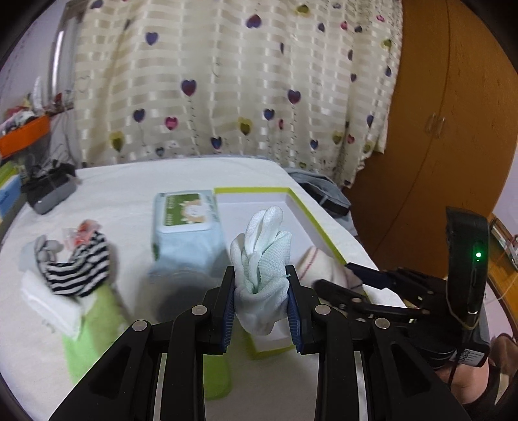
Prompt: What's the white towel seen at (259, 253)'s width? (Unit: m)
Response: 0.029 meters

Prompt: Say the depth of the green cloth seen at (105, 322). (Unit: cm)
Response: 13.3 centimeters

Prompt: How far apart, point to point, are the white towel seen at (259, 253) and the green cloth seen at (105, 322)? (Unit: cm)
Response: 17.2 centimeters

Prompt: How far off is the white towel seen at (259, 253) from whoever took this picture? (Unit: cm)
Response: 11.3 centimeters

